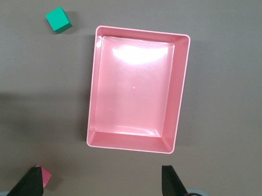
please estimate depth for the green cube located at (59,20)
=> 56.0cm
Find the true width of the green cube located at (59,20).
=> 5.4cm
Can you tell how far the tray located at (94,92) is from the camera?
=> 57.6cm
